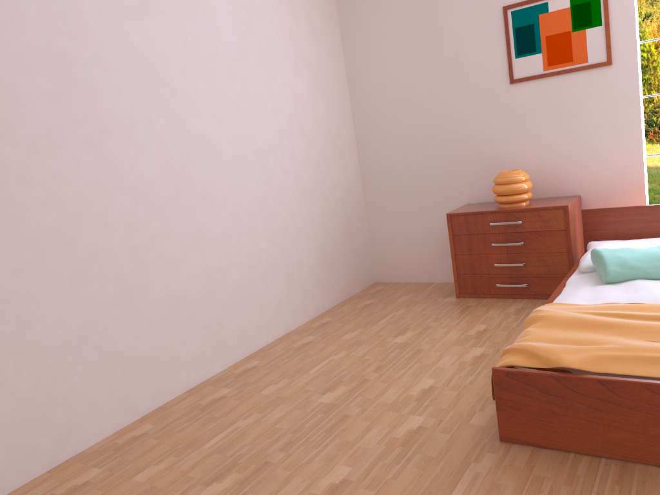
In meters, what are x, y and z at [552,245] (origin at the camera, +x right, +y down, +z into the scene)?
(1.44, -0.01, 3.69)

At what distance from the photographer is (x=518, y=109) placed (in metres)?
4.00

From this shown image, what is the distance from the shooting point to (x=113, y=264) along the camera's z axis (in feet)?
9.19

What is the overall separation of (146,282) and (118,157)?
2.13ft

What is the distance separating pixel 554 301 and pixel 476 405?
693 mm

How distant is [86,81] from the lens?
8.90 ft

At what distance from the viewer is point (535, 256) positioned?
3.76 meters

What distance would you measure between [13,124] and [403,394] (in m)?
2.10

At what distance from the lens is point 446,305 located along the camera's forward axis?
3983 mm

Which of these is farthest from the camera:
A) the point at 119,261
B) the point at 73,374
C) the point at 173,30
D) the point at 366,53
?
the point at 366,53

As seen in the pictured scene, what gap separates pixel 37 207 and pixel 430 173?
2.88 m

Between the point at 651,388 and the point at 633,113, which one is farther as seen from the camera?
the point at 633,113

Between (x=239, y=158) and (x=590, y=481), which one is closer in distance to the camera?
(x=590, y=481)

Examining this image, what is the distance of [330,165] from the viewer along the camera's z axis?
4.43m

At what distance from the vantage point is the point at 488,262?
395 cm

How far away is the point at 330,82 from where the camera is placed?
176 inches

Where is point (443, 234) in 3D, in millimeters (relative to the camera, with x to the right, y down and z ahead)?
(895, -104, 4520)

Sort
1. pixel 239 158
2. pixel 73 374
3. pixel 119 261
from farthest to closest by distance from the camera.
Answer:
pixel 239 158
pixel 119 261
pixel 73 374

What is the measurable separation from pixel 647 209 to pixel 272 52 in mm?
2601

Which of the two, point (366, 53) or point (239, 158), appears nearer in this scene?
point (239, 158)

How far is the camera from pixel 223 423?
106 inches

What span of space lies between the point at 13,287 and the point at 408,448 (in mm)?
1755

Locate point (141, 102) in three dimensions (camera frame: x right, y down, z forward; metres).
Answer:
(-0.98, -0.75, 2.97)
